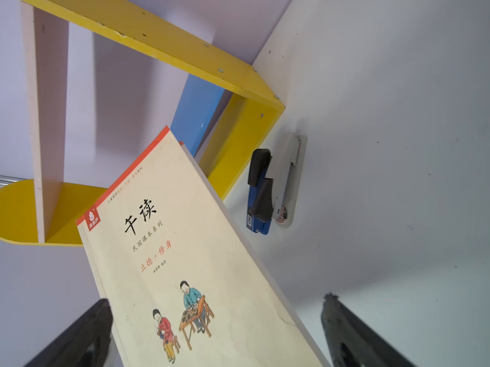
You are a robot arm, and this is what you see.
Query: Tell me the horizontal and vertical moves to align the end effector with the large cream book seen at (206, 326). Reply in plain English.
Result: Depth aside, aligning with the large cream book needs a move of 0.008 m to the left and 0.090 m down.
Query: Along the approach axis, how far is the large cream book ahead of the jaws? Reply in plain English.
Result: Measured along the approach axis, the fingertips are short of the large cream book by 0.051 m.
